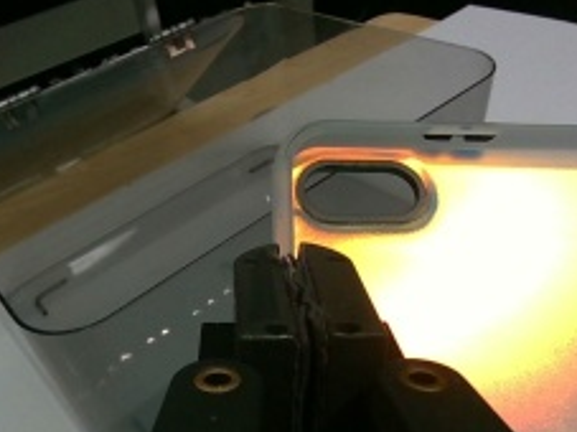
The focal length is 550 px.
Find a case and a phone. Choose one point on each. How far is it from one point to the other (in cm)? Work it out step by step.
Case: at (95, 191), depth ≈ 34.4 cm
Phone: at (560, 247), depth ≈ 10.5 cm
Difference in the image plane ≈ 15.7 cm
Depth difference = 34.4 - 10.5 = 23.9 cm
Straight-line distance = sqrt(difference in the image plane^2 + depth difference^2) = sqrt(15.7^2 + 23.9^2) = 28.6 cm
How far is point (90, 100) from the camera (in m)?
0.308
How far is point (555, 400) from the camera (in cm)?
9.5
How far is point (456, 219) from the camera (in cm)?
10.9
